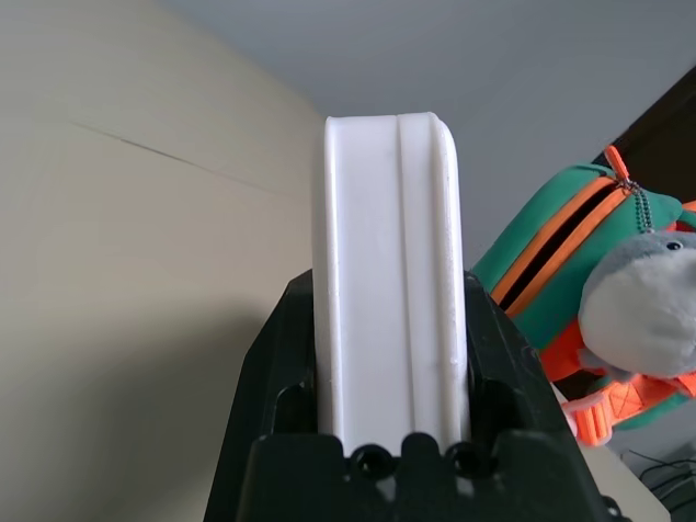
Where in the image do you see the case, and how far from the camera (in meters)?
(390, 283), 0.080 meters

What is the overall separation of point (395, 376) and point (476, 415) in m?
0.018

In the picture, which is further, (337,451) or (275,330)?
(275,330)

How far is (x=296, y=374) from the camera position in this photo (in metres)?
0.078

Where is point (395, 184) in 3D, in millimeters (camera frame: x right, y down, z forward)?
(9, -15, 84)

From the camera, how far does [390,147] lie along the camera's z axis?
85 millimetres

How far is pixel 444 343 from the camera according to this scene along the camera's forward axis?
7.9 centimetres

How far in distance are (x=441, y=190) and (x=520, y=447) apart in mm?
47

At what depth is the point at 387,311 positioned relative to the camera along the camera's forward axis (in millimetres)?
80

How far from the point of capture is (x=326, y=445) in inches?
2.50

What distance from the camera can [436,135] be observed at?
0.280 feet

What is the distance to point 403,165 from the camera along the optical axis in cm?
8.4

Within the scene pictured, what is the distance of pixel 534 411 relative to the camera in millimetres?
70

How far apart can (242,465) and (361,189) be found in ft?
0.171

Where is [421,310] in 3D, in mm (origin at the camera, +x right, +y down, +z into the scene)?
(14, 9, 80)
